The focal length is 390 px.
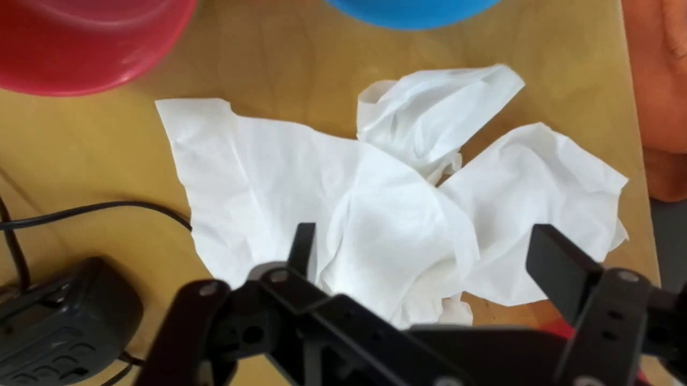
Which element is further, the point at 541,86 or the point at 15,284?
the point at 15,284

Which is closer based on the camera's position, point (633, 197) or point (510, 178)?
point (510, 178)

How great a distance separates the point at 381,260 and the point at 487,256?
59mm

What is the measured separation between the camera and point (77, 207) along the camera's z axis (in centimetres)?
21.7

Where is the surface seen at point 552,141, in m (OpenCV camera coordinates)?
(0.108, -0.028, 0.206)

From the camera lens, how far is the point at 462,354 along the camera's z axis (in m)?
0.09

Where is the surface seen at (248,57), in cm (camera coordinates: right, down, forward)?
(-4.7, -6.5, 18.6)

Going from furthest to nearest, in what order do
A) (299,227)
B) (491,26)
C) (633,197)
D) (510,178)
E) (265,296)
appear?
(633,197)
(510,178)
(491,26)
(299,227)
(265,296)

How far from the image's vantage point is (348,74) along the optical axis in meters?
0.19

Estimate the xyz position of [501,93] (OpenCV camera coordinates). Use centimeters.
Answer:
(7.5, -4.9, 19.1)

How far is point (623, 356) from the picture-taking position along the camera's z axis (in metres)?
0.08

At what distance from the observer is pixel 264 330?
115 mm

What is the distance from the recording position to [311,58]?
0.19m

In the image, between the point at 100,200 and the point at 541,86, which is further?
the point at 100,200

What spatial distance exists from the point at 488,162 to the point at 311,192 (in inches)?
3.72

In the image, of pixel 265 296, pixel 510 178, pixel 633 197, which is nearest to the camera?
pixel 265 296

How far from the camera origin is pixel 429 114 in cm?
19.2

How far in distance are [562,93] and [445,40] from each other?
70mm

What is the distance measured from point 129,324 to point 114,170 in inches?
4.06

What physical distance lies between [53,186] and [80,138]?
0.124ft

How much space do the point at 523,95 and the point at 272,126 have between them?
0.427 feet

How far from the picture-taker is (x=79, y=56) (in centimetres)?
15.1

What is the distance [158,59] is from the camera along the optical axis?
13.2 cm
